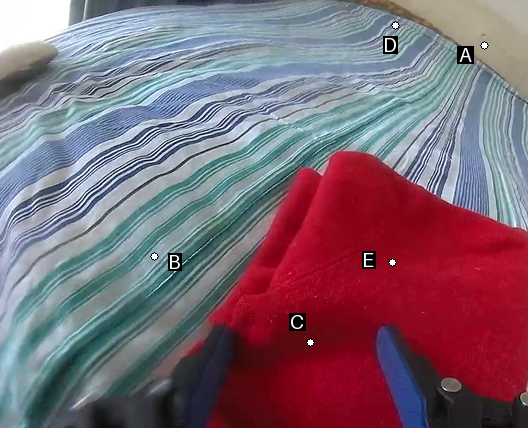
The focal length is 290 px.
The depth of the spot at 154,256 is 14 cm.
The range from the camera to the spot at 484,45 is 89 cm.
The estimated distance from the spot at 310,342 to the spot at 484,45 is 156 cm.
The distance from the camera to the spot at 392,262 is 13 cm.
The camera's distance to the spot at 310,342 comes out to 10 cm.
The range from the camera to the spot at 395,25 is 101 cm.
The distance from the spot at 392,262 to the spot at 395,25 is 136 cm.
